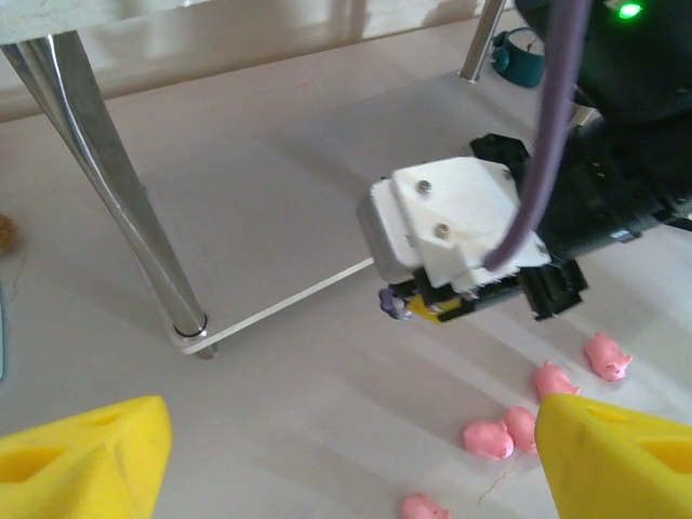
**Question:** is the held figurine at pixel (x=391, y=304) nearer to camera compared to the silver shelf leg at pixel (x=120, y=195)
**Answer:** No.

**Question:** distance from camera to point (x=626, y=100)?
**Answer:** 0.15m.

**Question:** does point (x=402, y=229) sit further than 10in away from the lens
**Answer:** No.

